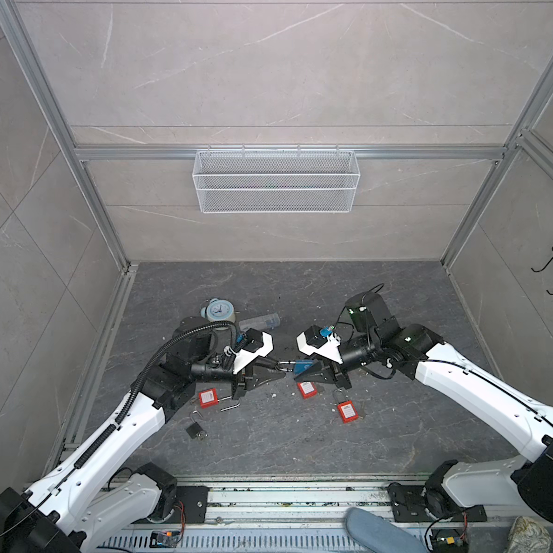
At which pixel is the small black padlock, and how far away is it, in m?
(195, 431), 0.852 m
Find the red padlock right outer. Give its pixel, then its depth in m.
(348, 412), 0.871 m
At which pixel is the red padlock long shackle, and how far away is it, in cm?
(207, 398), 89.2 cm
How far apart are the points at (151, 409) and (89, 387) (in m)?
0.560
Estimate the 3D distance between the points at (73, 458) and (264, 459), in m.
0.481
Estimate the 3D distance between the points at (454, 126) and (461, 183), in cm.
18.2
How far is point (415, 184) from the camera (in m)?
1.026
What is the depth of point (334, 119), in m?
0.876
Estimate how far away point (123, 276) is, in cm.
125.7
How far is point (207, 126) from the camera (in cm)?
89.5
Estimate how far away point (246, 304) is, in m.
1.112
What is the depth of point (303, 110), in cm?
86.6
